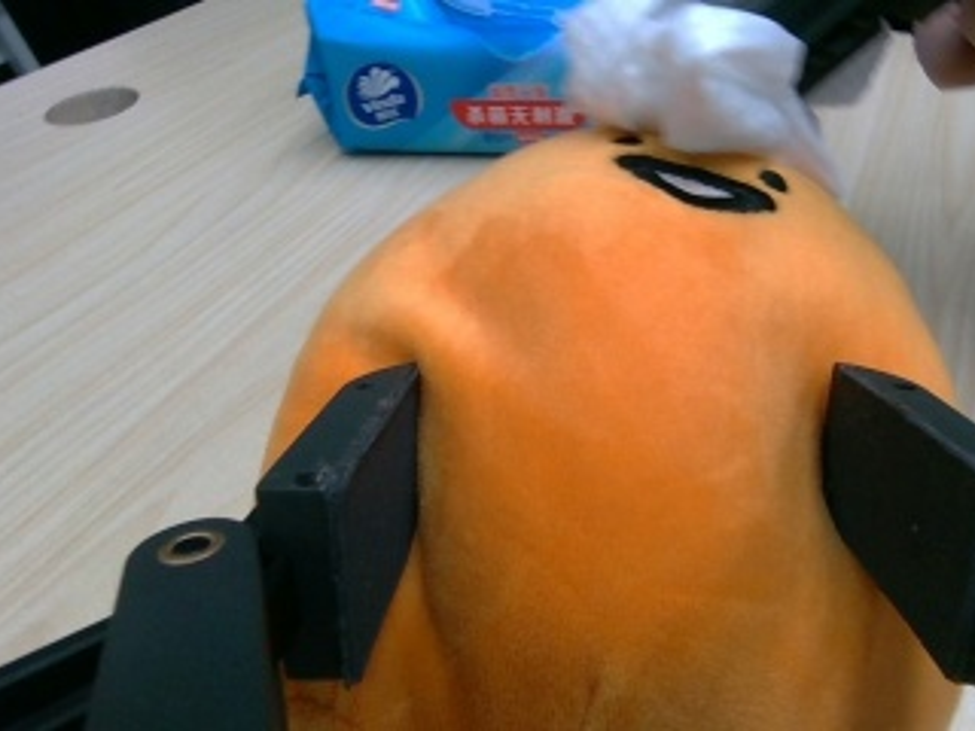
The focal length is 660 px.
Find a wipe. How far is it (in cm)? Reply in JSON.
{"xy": [687, 68], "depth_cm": 10.6}
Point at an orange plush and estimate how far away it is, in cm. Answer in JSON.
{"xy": [626, 296], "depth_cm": 8.4}
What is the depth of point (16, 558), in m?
0.173
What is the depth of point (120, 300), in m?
0.248
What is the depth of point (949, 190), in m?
0.276
